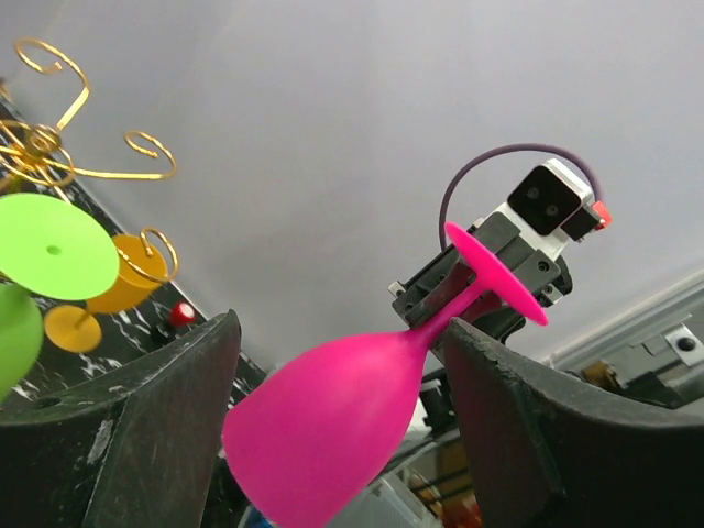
What's the camera depth reading for pixel (459, 264), in mm? A rough figure will do. Answer in a sentence.
From the viewpoint of this photo, pixel (459, 264) is 254 millimetres away.
how much further back is pixel (625, 106) compared to pixel (402, 289)
I need it in mm. A rough figure will do. Answer in a sentence.
Compared with pixel (402, 289), pixel (625, 106) is farther from the lens by 291 millimetres.
What depth would a depth sensor at the camera report for pixel (691, 169), in mm? A rough figure will do. Answer in a sentence.
The camera is separated from pixel (691, 169) by 627 millimetres.
Need to know the nearer one: pixel (211, 395) or pixel (582, 118). Answer in a sentence.
In this photo, of pixel (211, 395) and pixel (582, 118), the one closer to the camera is pixel (211, 395).
distance camera pixel (277, 382)
I need it in mm. A rough figure will do. Answer in a sentence.
From where the picture was taken, pixel (277, 382) is about 227 millimetres away.
Quick check: how far is pixel (582, 118) from pixel (402, 289), in mm? A rough figure will do. Answer in a sentence.
The distance separating pixel (582, 118) and pixel (402, 289) is roughly 490 millimetres.
